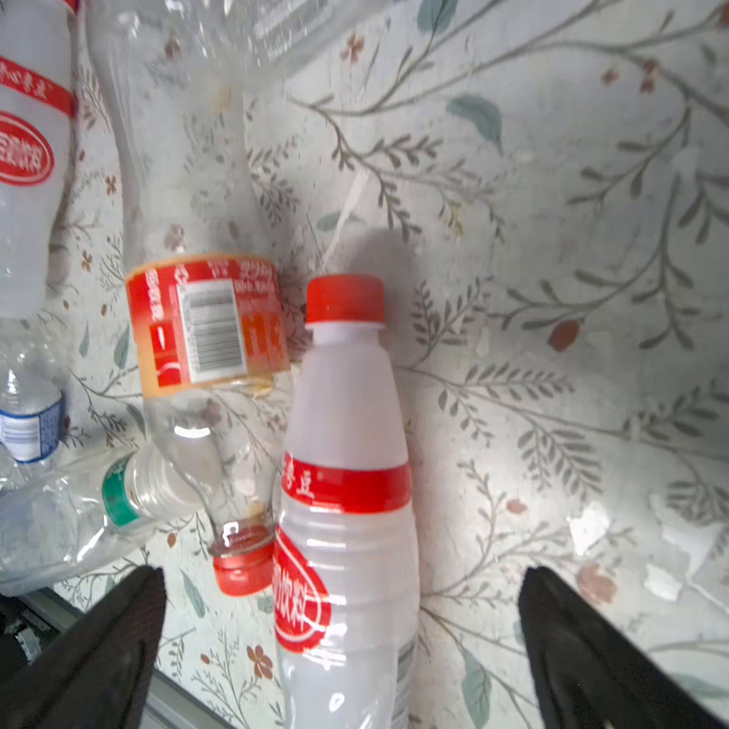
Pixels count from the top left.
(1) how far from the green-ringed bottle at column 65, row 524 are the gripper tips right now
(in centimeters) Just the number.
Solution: 19.8
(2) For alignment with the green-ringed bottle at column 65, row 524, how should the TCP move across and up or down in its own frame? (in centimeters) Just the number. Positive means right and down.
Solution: [-14.8, 8.8]
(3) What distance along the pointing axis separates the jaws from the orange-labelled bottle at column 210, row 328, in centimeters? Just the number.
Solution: 7.8
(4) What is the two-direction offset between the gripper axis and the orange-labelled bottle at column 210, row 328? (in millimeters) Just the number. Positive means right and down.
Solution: [-47, -28]
